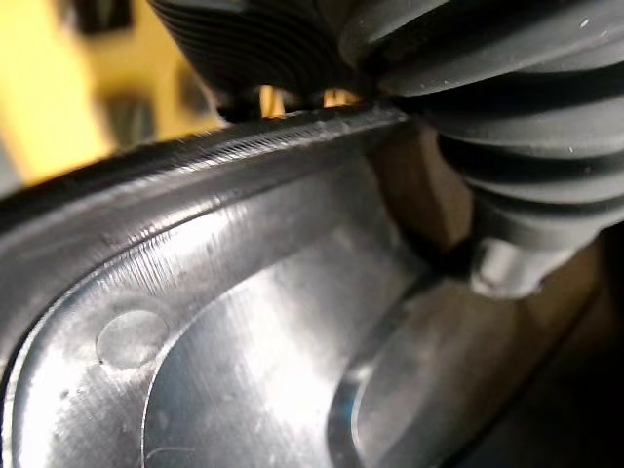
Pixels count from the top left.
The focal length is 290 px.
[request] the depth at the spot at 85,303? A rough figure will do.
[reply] 6 centimetres
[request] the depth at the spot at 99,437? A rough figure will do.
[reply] 7 centimetres
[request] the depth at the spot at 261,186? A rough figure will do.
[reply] 7 centimetres
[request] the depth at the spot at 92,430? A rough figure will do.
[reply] 7 centimetres
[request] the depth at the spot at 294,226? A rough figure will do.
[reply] 8 centimetres
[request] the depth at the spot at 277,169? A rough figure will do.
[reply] 7 centimetres
